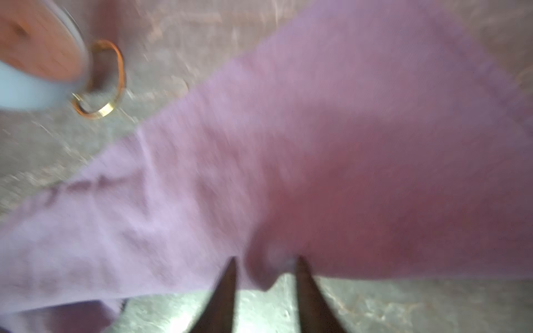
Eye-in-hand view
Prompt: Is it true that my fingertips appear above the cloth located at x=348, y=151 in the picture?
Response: No

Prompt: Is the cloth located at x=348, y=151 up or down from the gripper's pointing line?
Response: Up

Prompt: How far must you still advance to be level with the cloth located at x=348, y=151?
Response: About 54 millimetres

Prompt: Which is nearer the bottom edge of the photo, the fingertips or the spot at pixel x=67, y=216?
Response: The fingertips

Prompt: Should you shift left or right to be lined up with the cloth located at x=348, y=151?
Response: Right

